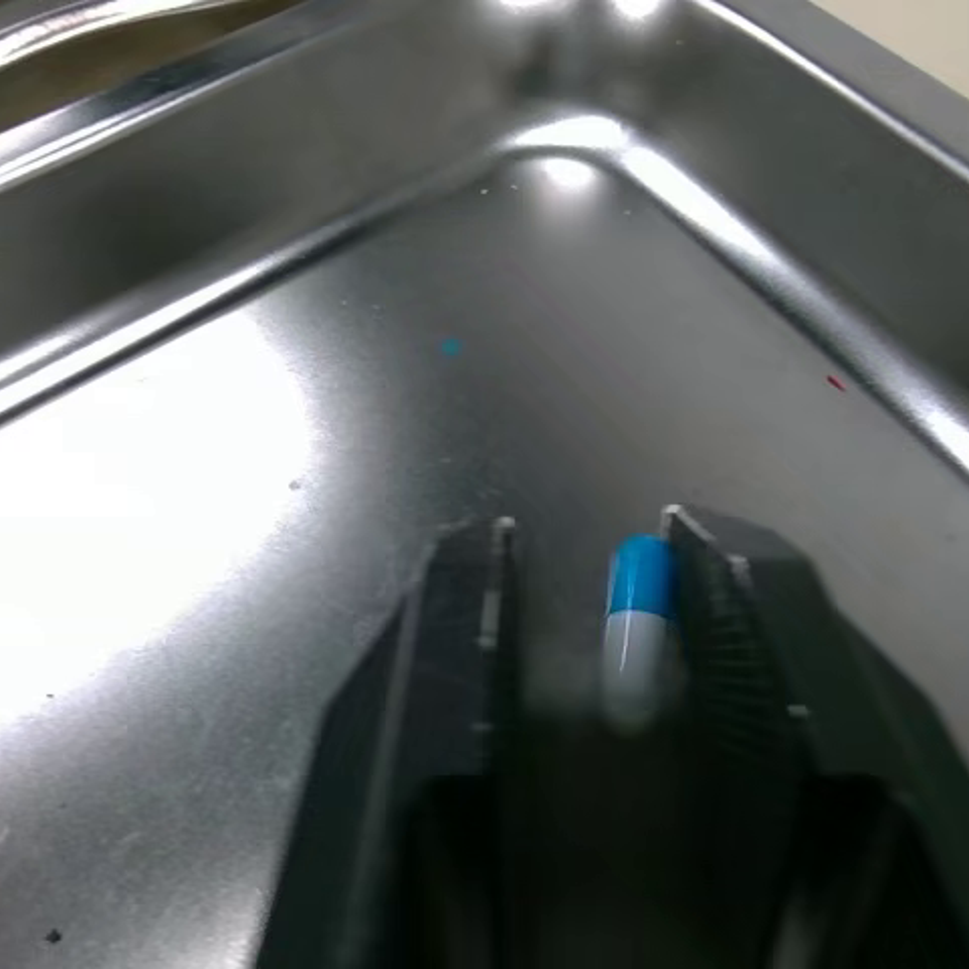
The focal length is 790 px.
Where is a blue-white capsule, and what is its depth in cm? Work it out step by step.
Location: (638, 616)
Edges: (626, 728), (647, 535)
Size in pixels = sqrt((647 - 626)^2 + (728 - 535)^2) = 194 px
True size ≈ 2.5 cm
Distance = focal length * true size / size in pixels = 790 * 2.5 / 194 = 10.2 cm
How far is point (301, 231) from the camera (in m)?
0.134
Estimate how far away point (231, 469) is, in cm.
11.5
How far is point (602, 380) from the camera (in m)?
0.120
